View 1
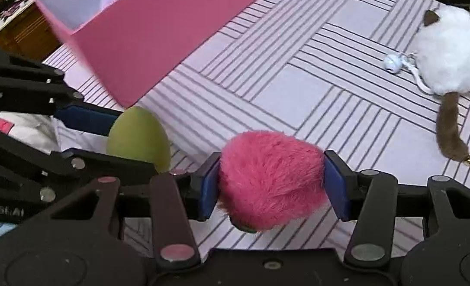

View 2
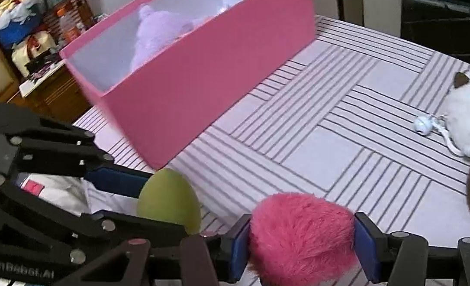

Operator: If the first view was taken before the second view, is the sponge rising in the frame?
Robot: no
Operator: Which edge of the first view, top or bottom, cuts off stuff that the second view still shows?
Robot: top
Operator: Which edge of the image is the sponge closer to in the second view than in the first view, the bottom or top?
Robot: bottom
